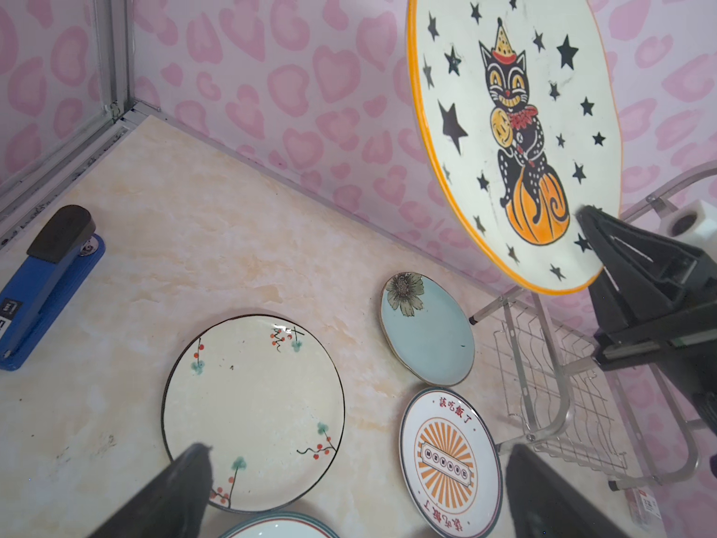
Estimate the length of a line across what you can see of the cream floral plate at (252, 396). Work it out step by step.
Real span: about 20.5 cm
Edges: (191, 341), (317, 481)
Apparent span = sqrt((317 - 191)^2 + (481 - 341)^2) = 188 px
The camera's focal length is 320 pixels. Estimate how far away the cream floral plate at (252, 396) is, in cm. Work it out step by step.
Depth = focal length * real span / apparent span = 320 * 20.5 / 188 = 34.9 cm
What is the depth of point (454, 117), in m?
0.167
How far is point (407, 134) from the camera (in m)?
0.532
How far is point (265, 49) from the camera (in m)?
0.463
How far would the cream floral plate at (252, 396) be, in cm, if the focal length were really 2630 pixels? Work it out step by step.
Depth = focal length * real span / apparent span = 2630 * 20.5 / 188 = 286.8 cm
